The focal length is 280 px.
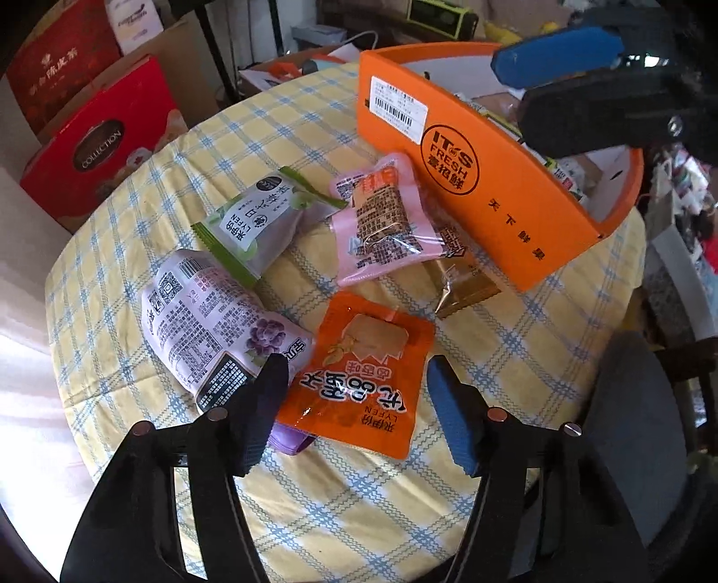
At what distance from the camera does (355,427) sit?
109mm

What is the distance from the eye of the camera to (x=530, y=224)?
0.118 metres

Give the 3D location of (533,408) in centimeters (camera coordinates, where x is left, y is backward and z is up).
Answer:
(-10.3, -12.6, -7.0)

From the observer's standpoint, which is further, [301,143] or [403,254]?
[301,143]

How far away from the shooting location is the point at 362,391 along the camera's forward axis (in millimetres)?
117

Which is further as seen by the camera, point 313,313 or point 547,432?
point 313,313

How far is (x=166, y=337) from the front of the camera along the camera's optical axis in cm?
11.8

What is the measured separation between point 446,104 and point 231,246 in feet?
0.465

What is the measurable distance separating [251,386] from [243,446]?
1.03 inches

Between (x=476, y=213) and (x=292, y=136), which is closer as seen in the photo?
(x=476, y=213)

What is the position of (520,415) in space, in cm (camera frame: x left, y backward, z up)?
(-9.3, -12.5, -7.1)

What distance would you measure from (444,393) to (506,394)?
0.068m

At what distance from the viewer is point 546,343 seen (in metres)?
0.141

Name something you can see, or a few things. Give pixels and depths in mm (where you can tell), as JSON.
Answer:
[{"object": "yellow checked tablecloth", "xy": [404, 515], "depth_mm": 107}, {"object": "orange box", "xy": [484, 188], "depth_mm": 131}, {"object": "grey chair", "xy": [637, 431]}, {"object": "green packet", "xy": [264, 223], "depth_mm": 147}, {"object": "orange packet", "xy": [364, 372], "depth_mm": 122}, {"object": "purple packet", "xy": [212, 323], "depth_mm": 122}]

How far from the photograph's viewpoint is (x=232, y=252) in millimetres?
147

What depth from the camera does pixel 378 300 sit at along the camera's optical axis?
15.2 centimetres

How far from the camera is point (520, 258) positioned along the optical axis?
13.8 centimetres

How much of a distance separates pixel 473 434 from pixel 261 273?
0.125 m
